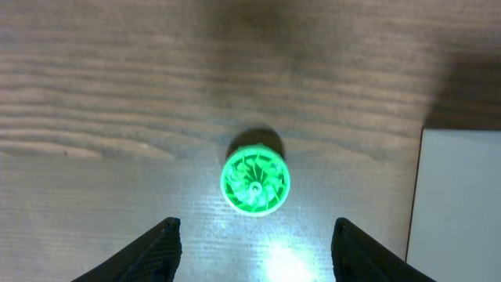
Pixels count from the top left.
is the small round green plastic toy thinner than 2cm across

Nope

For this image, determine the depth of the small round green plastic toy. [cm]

18.2

